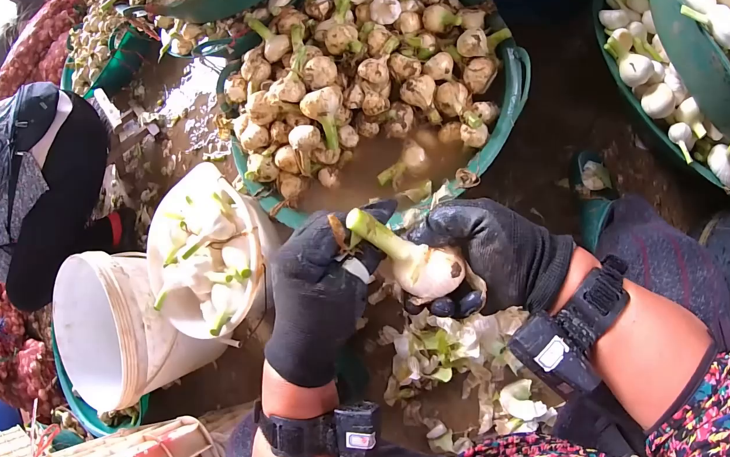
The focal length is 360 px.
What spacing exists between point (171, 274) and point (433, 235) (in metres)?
0.53

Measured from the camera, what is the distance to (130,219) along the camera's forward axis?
37.78 inches

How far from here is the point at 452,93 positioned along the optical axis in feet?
1.77

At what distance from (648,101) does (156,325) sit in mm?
938

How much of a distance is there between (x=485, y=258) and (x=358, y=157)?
409mm

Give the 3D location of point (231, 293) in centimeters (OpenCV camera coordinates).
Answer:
(-21.3, 10.0, 54.0)

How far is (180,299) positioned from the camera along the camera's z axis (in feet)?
2.04

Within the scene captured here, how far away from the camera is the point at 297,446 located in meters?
0.23

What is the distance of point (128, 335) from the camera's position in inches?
19.30

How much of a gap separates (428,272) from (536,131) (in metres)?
0.56

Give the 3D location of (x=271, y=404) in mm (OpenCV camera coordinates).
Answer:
(-75, 134, 249)

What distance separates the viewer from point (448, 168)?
1.860 feet

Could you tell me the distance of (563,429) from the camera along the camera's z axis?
323 mm

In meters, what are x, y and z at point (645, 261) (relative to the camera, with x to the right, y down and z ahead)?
(0.251, 0.024, 0.252)

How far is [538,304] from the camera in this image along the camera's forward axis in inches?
9.27

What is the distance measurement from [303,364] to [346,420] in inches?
2.10

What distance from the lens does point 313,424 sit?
0.25 m
